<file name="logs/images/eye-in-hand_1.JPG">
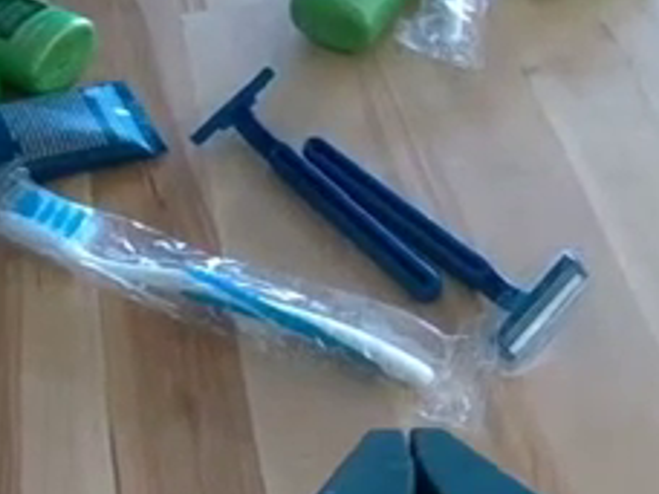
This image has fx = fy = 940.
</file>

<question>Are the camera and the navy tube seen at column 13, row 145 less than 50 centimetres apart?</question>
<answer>yep</answer>
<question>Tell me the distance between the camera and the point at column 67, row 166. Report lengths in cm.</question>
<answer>34 centimetres</answer>
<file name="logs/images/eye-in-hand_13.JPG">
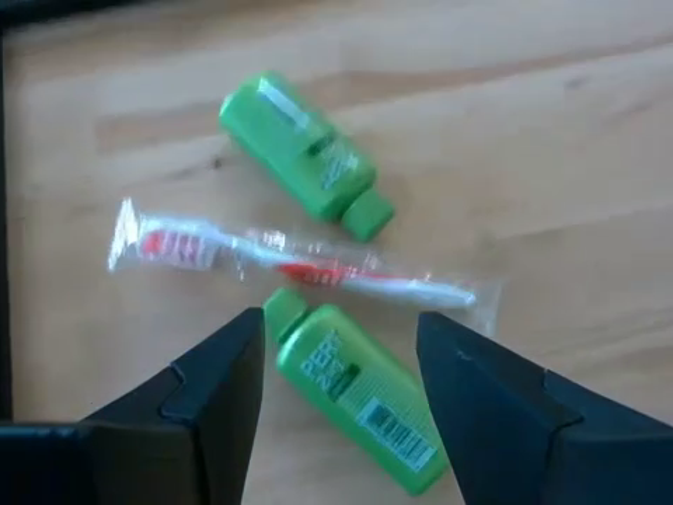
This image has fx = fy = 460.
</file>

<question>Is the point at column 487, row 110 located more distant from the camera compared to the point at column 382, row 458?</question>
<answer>yep</answer>
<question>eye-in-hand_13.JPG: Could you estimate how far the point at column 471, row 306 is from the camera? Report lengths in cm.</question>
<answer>22 centimetres</answer>
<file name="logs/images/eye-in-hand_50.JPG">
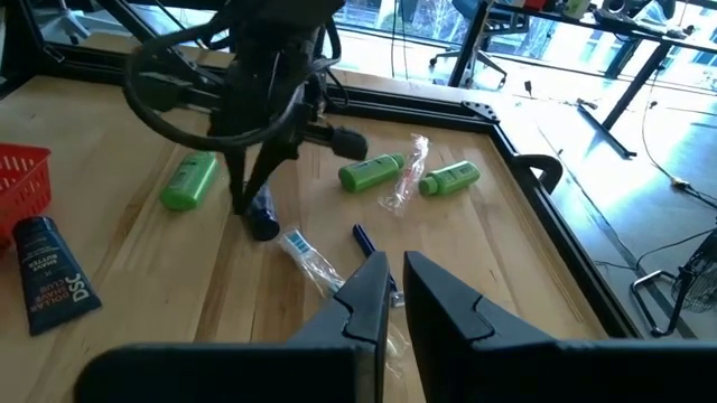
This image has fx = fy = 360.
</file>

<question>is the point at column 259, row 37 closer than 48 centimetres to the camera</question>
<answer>yep</answer>
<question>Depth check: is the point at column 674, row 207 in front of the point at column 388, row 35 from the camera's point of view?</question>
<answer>yep</answer>
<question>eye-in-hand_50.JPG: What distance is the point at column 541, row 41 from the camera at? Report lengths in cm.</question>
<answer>346 centimetres</answer>
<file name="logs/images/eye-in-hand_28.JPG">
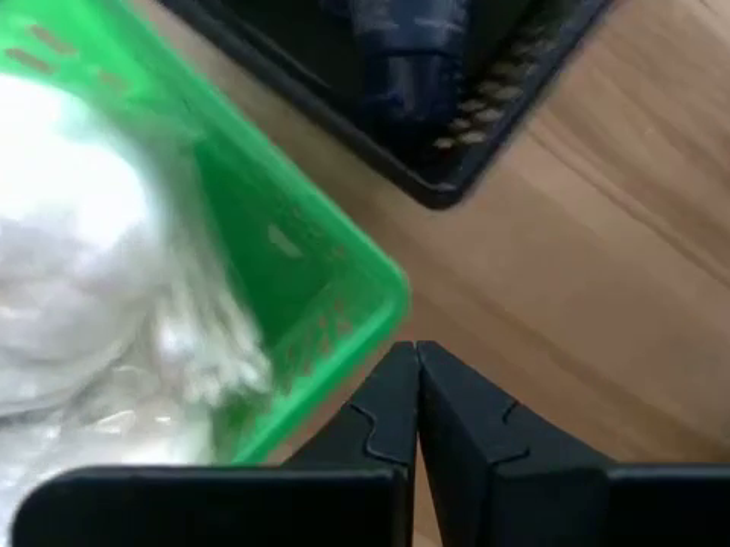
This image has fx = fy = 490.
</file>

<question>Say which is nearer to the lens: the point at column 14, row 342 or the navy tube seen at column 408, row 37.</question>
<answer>the point at column 14, row 342</answer>
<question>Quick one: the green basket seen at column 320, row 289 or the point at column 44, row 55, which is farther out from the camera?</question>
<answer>the green basket seen at column 320, row 289</answer>
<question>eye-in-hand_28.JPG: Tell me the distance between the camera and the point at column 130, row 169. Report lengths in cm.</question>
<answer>11 centimetres</answer>
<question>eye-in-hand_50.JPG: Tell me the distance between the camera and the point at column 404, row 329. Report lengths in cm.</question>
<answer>34 centimetres</answer>
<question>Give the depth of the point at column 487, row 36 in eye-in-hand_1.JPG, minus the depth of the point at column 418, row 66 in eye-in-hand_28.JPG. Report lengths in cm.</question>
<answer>27 centimetres</answer>
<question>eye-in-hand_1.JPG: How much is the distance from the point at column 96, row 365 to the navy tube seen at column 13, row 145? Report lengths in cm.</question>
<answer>9 centimetres</answer>
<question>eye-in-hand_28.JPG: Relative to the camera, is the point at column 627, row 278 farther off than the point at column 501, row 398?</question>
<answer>yep</answer>
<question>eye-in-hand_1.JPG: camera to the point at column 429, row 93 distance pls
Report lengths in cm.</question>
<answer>38 centimetres</answer>
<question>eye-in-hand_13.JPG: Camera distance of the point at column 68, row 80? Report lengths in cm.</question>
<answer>24 centimetres</answer>
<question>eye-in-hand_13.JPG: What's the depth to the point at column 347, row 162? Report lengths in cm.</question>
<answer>21 centimetres</answer>
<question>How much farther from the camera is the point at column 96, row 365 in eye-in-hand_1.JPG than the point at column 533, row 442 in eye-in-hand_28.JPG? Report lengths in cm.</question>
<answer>24 centimetres</answer>
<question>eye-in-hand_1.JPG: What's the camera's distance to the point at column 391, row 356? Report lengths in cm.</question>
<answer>29 centimetres</answer>
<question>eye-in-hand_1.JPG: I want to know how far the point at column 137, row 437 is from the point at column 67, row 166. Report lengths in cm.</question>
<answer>11 centimetres</answer>
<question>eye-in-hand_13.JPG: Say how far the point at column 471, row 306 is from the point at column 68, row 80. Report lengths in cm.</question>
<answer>25 centimetres</answer>
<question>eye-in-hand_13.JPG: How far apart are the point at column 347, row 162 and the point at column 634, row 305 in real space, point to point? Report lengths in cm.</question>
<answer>15 centimetres</answer>
